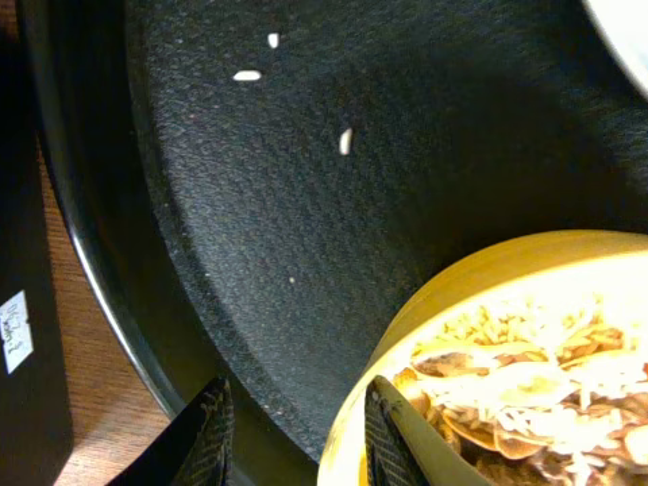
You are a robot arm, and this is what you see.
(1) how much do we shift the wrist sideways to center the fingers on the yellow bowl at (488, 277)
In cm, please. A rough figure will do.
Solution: It comes to 4 centimeters right.
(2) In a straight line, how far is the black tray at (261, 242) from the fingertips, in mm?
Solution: 50 millimeters.
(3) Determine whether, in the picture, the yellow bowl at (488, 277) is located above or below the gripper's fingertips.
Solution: The yellow bowl at (488, 277) appears above the gripper's fingertips in the picture.
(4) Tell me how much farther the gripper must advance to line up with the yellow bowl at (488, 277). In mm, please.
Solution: 12 millimeters or so.
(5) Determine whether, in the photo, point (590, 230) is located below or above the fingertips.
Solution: Point (590, 230) appears above the fingertips in the photo.
